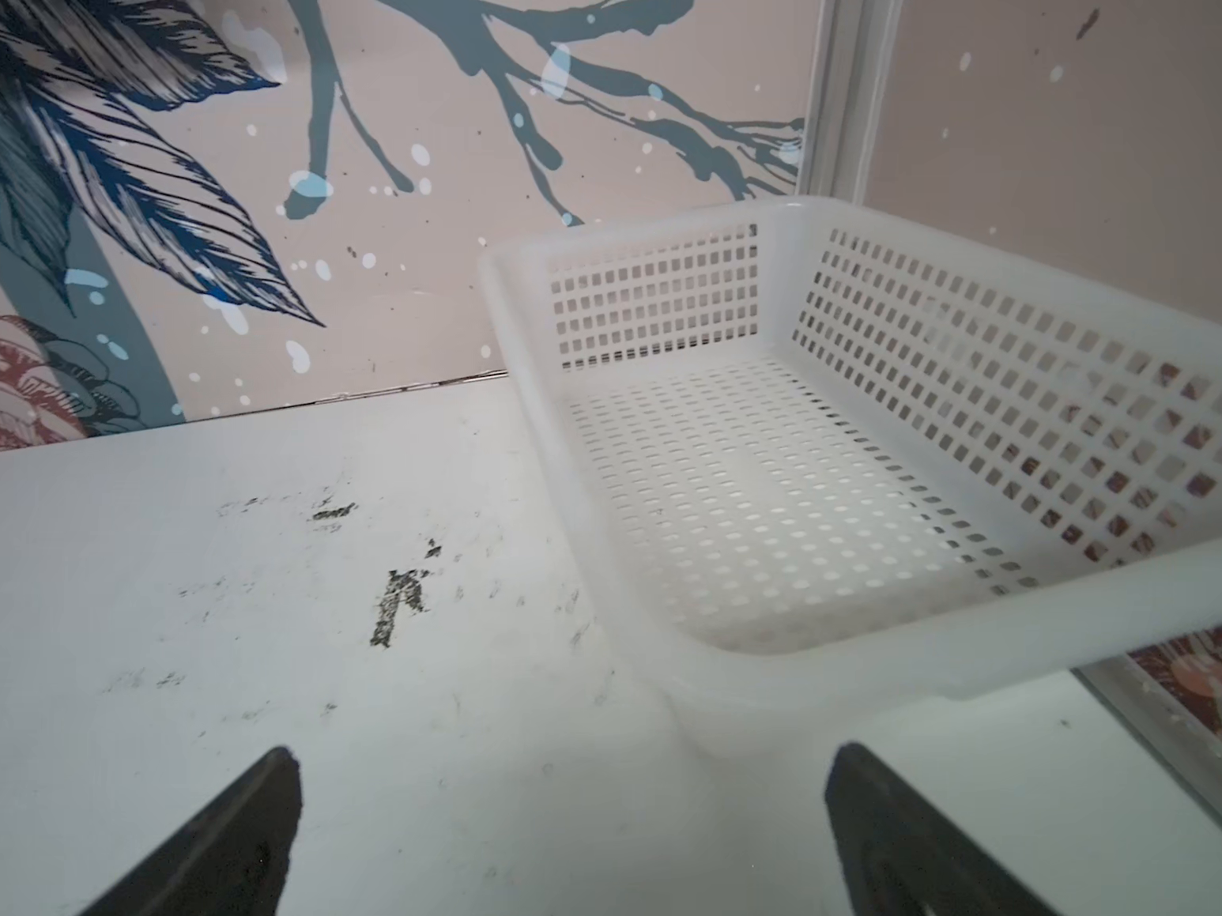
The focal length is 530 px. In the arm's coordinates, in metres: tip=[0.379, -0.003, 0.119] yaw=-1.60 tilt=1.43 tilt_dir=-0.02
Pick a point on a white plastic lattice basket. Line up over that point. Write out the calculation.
White plastic lattice basket: at (1042, 619)
Spot straight below the gripper: below the image
Error right in the image ≈ 0.106 m
Error up in the image ≈ 0.029 m
Image right, in the arm's axes = (cos(yaw), sin(yaw)) = (cos(-1.60), sin(-1.60)) = (-0.029, -1.000)
Image up, in the arm's axes = (-sin(yaw), cos(yaw)) = (1.000, -0.029)
Move = error right * image right + error up * image up = 0.106 * (-0.029, -1.000) + 0.029 * (1.000, -0.029) = (0.026, -0.107) m
New position = tip + move = (0.379, -0.003) + (0.026, -0.107) = (0.405, -0.110) m
Length of the move = sqrt(0.026^2 + (-0.107)^2) = 0.110 m
Lined up already (within 0.02 m)? 0.110 >= 0.02, so no
